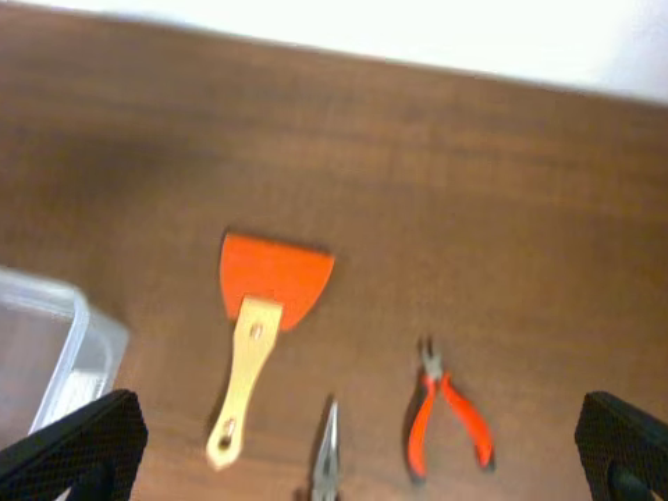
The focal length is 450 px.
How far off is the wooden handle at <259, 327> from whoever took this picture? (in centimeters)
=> The wooden handle at <259, 327> sits about 38.0 cm away.
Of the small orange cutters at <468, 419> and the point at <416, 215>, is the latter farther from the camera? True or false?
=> True.
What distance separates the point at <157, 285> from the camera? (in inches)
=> It's 16.1 in away.
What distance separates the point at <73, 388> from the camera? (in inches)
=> About 12.1 in from the camera.
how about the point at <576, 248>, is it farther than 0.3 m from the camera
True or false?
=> True.
